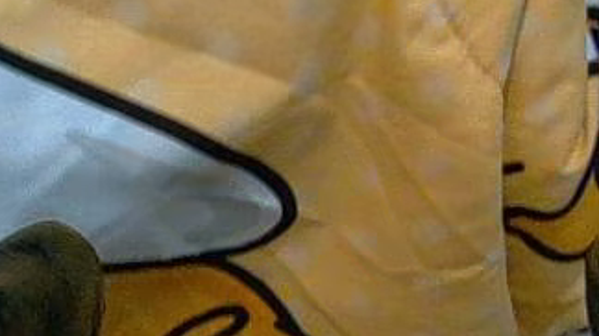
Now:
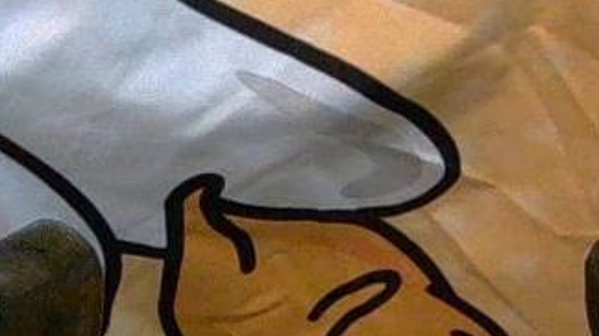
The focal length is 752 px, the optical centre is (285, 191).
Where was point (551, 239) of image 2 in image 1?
[381, 275]
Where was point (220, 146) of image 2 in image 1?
[57, 208]
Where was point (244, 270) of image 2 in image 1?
hidden
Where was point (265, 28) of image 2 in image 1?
[92, 89]
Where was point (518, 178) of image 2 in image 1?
[347, 220]
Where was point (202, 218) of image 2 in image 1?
hidden
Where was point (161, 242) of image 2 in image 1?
hidden
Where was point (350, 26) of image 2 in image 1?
[175, 85]
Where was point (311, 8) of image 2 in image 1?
[136, 69]
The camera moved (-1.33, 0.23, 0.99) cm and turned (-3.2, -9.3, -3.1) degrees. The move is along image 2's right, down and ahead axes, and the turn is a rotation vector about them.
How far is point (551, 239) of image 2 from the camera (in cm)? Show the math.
In image 1: (381, 275)
Lens distortion: small
Corrected for the turn = (381, 275) rotated by (3.2, 9.3, 3.1) degrees = (504, 243)
Shift in x = 504 - 551 = -47 px
Pixels from centre = 504 - 285 = 219 px
Depth = (focal length × move right - pixels from centre × move ahead) / shift = (752 × (-1.33) - 219 × 0.99) / (-47) = (-1000.16 - 216.81) / (-47) = -1216.97 / (-47) = 25.9 cm
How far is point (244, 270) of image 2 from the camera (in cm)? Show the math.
In image 1: hidden, so can't triangulate
Depth ≈ 27.5 cm
